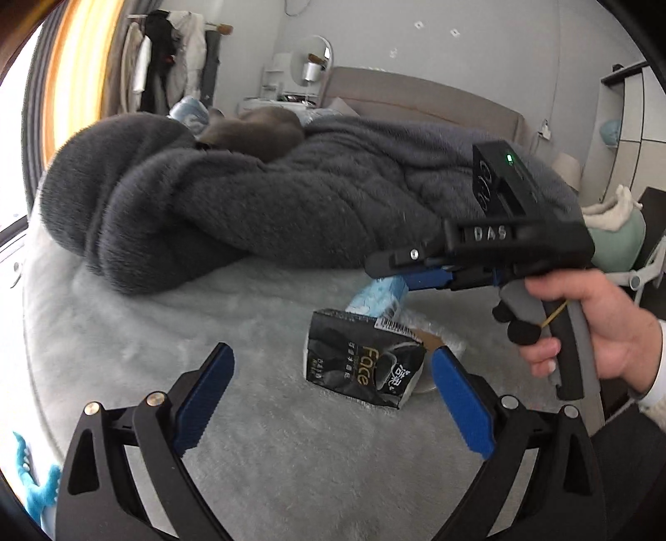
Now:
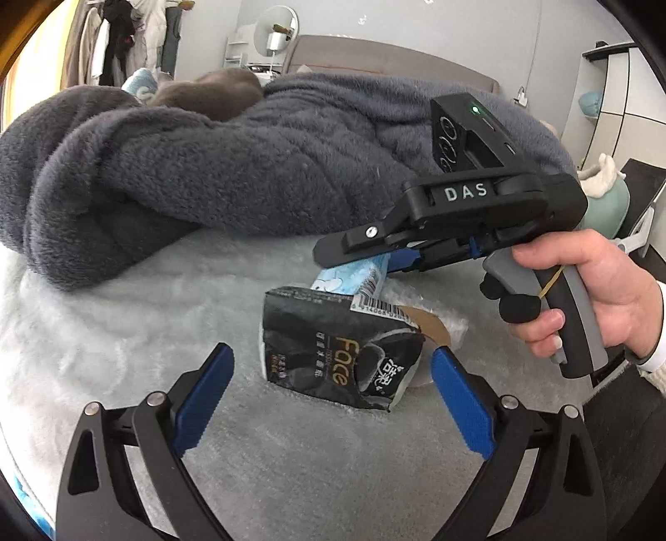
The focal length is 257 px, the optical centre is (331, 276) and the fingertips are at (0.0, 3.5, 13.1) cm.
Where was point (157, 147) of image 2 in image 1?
[224, 188]
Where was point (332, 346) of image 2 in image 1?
[359, 353]
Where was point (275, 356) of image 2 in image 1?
[315, 360]
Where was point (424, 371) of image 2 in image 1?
[427, 378]
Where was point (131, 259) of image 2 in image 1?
[189, 275]
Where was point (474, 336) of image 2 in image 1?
[473, 358]
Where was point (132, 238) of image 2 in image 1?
[191, 258]
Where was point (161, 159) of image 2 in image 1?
[228, 198]
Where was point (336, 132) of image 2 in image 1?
[369, 178]
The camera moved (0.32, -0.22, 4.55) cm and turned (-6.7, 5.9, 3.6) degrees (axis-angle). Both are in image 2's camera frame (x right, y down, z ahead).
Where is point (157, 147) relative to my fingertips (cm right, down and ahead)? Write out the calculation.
Match in image 1: (224, 188)
Lens distortion: too large to triangulate
Estimated depth ≈ 12.4 cm
Right of the camera ≈ -11.5 cm
Down from the camera ≈ -8.4 cm
Offset = (right, down, depth) − fingertips = (-11.5, -8.4, 12.4) − (0.0, 3.5, 13.1) = (-11.5, -11.9, -0.7) cm
Is that point where the fingertips would close? no
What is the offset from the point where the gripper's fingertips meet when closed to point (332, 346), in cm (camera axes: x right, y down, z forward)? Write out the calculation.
Match in image 1: (359, 353)
Lens distortion: small
Corrected for the turn = (359, 353) rotated by (6.7, -5.9, -3.6) degrees = (336, 320)
Parallax in y = 320 − 346 = -26 px
Pixels from centre = 320 − 276 = 44 px
Depth = (focal length × move down − pixels from centre × move ahead) ÷ parallax = (257 × (-0.22) − 44 × 4.55) ÷ (-26) = (-56.54 − 200.2) ÷ (-26) = -256.74 ÷ (-26) = 9.9 cm
Right of the camera = (x − centre x) × depth ÷ focal length = (332 − 331) × 9.9 ÷ 257 = 0.0 cm
Down from the camera = (y − centre y) × depth ÷ focal length = (346 − 276) × 9.9 ÷ 257 = 2.7 cm
Offset = (right, down, depth) − fingertips = (0.0, 2.7, 9.9) − (0.0, 3.5, 13.1) = (0.0, -0.8, -3.2) cm
Is that point where the fingertips would close? maybe
